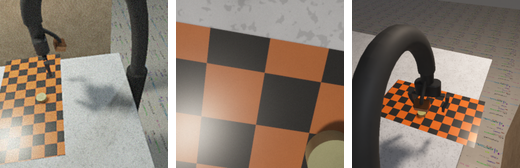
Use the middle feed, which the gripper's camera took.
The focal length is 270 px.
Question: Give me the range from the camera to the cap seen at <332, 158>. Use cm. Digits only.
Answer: 20

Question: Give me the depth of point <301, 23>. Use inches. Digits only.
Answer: 8

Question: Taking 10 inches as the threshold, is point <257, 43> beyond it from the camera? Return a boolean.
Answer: False

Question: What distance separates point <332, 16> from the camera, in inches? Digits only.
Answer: 7

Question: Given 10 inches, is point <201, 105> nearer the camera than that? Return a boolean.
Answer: True

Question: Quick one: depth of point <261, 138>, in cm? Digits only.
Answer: 22

